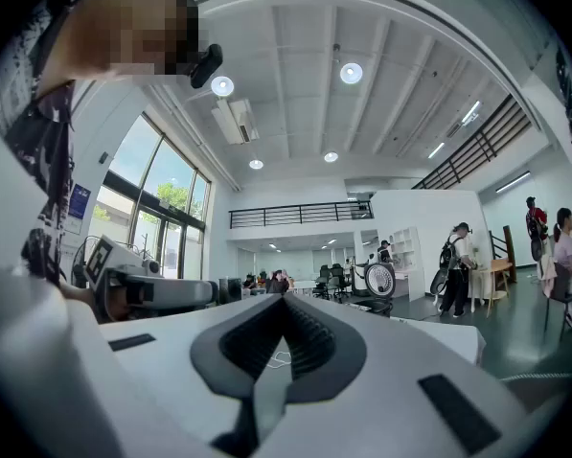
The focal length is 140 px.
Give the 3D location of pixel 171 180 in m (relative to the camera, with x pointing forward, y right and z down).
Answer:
(3.281, -3.165, -1.322)

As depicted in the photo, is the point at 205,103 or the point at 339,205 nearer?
the point at 205,103

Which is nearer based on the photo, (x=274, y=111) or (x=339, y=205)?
(x=274, y=111)

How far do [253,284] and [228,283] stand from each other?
212.1 cm

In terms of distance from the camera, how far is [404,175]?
566.7cm

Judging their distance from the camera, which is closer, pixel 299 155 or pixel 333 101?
pixel 333 101

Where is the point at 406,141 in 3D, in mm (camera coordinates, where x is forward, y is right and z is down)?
(4724, 5448, -3920)

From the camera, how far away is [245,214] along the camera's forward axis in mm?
6138

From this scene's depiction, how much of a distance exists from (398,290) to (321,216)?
3.81 m

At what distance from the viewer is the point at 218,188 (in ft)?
17.26

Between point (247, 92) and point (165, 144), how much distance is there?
281.2 centimetres

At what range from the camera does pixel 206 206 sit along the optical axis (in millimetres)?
4910

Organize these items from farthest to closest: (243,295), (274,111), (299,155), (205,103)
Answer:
(299,155) → (243,295) → (274,111) → (205,103)

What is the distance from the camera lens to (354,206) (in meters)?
5.81

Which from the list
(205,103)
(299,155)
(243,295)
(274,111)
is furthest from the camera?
(299,155)

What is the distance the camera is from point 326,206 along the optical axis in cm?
587.7

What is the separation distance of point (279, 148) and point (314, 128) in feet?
5.63

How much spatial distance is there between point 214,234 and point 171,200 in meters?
1.92

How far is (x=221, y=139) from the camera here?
4598 mm

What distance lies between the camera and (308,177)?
6.19 meters

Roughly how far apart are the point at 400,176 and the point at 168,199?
9.22m

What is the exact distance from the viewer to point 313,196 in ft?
19.63

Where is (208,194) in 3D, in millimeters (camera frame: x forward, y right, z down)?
(5017, -2948, -1316)
